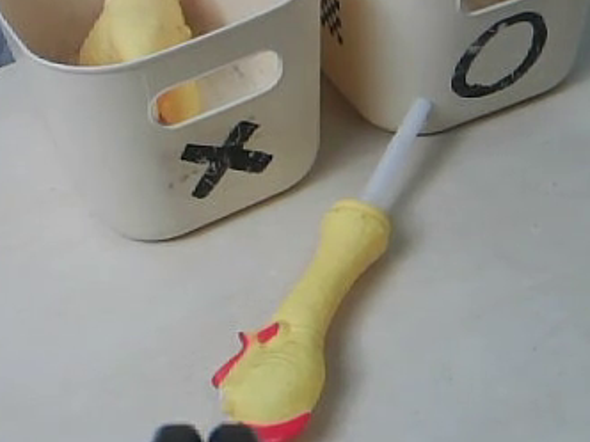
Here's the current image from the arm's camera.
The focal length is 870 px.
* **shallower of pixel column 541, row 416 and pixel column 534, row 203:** Pixel column 541, row 416
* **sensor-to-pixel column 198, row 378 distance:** 47.4 centimeters
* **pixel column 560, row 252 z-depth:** 52.2 centimeters
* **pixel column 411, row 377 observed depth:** 46.8 centimeters
